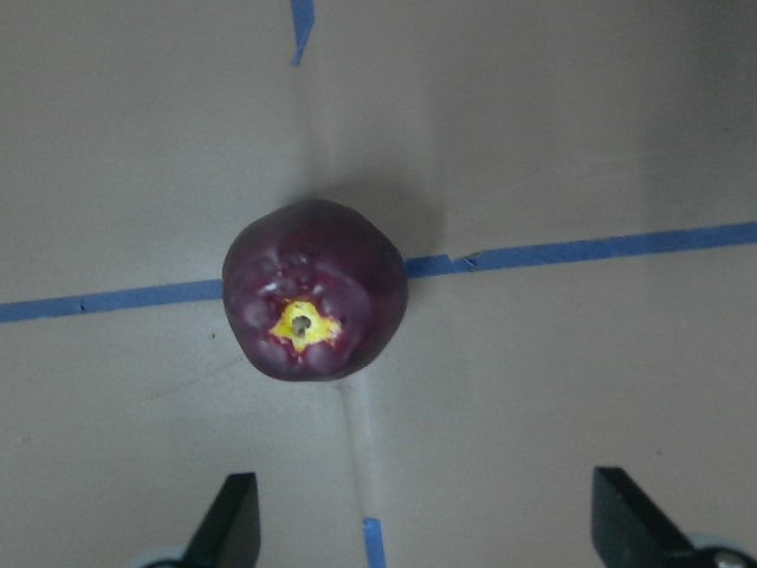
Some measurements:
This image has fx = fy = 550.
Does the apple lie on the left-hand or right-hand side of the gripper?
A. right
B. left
B
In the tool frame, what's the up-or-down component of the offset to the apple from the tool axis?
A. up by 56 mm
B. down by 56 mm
A
